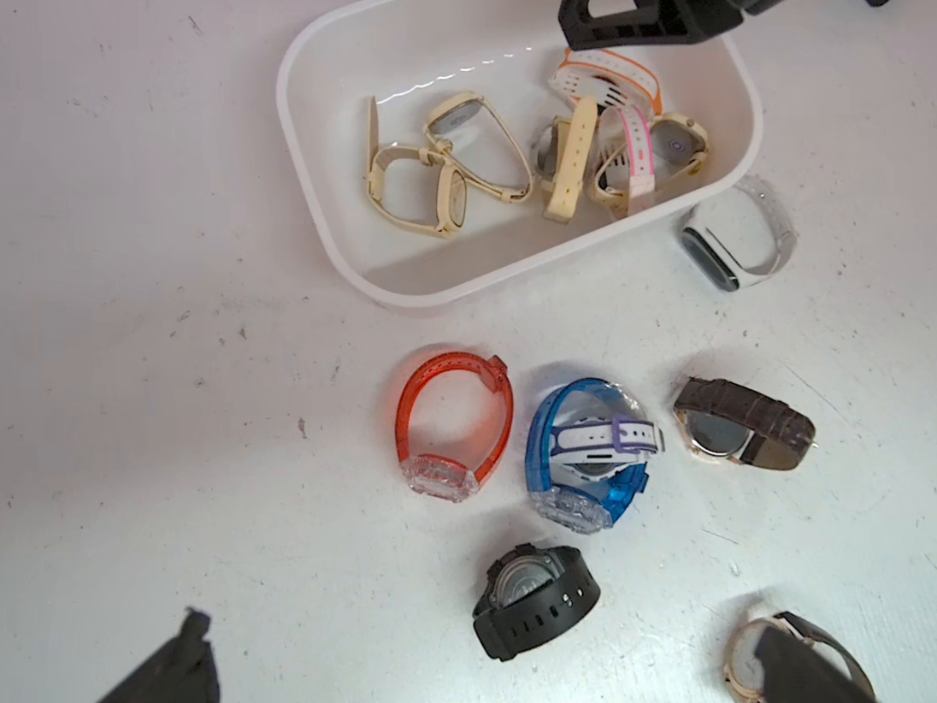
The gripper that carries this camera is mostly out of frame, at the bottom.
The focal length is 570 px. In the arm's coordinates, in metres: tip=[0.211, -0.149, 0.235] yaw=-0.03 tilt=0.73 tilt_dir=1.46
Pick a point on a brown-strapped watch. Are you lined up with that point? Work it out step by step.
Brown-strapped watch: pixel (743, 428)
Going straight down, the gripper lands at: (451, 558)
Gap right in the picture ≈ 0.146 m
Gap up in the picture ≈ 0.061 m
Picture right, in the arm's axes = (cos(yaw), sin(yaw)) = (cos(-0.03), sin(-0.03)) = (1.000, -0.030)
Picture up, in the arm's axes = (-sin(yaw), cos(yaw)) = (0.030, 1.000)
Move = gap right · picture right + gap up · picture up = 0.146 · (1.000, -0.030) + 0.061 · (0.030, 1.000) = (0.148, 0.057) m
Target = tip + move = (0.211, -0.149) + (0.148, 0.057) = (0.359, -0.092) m
Distance to move = √(0.148² + 0.057²) = 0.159 m
Lined up (within 0.02 m)? 0.159 ≥ 0.02, so no
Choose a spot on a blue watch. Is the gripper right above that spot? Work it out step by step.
Blue watch: pixel (589, 454)
Going straight down, the gripper lands at: (451, 558)
Gap right in the picture ≈ 0.073 m
Gap up in the picture ≈ 0.050 m
Picture right, in the arm's axes = (cos(yaw), sin(yaw)) = (cos(-0.03), sin(-0.03)) = (1.000, -0.030)
Picture up, in the arm's axes = (-sin(yaw), cos(yaw)) = (0.030, 1.000)
Move = gap right · picture right + gap up · picture up = 0.073 · (1.000, -0.030) + 0.050 · (0.030, 1.000) = (0.074, 0.048) m
Target = tip + move = (0.211, -0.149) + (0.074, 0.048) = (0.285, -0.101) m
Distance to move = √(0.074² + 0.048²) = 0.088 m
Lined up (within 0.02 m)? 0.088 ≥ 0.02, so no
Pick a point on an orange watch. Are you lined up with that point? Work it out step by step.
Orange watch: pixel (450, 418)
Going straight down, the gripper lands at: (451, 558)
Gap right in the picture ≈ 0.000 m
Gap up in the picture ≈ 0.071 m
Picture right, in the arm's axes = (cos(yaw), sin(yaw)) = (cos(-0.03), sin(-0.03)) = (1.000, -0.030)
Picture up, in the arm's axes = (-sin(yaw), cos(yaw)) = (0.030, 1.000)
Move = gap right · picture right + gap up · picture up = 0.000 · (1.000, -0.030) + 0.071 · (0.030, 1.000) = (0.002, 0.071) m
Target = tip + move = (0.211, -0.149) + (0.002, 0.071) = (0.213, -0.078) m
Distance to move = √(0.002² + 0.071²) = 0.071 m
Lined up (within 0.02 m)? 0.071 ≥ 0.02, so no
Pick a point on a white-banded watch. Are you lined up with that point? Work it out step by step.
White-banded watch: pixel (734, 240)
Going straight down, the gripper lands at: (451, 558)
Gap right in the picture ≈ 0.177 m
Gap up in the picture ≈ 0.176 m
Picture right, in the arm's axes = (cos(yaw), sin(yaw)) = (cos(-0.03), sin(-0.03)) = (1.000, -0.030)
Picture up, in the arm's axes = (-sin(yaw), cos(yaw)) = (0.030, 1.000)
Move = gap right · picture right + gap up · picture up = 0.177 · (1.000, -0.030) + 0.176 · (0.030, 1.000) = (0.182, 0.171) m
Target = tip + move = (0.211, -0.149) + (0.182, 0.171) = (0.393, 0.022) m
Distance to move = √(0.182² + 0.171²) = 0.250 m
Lined up (within 0.02 m)? 0.250 ≥ 0.02, so no
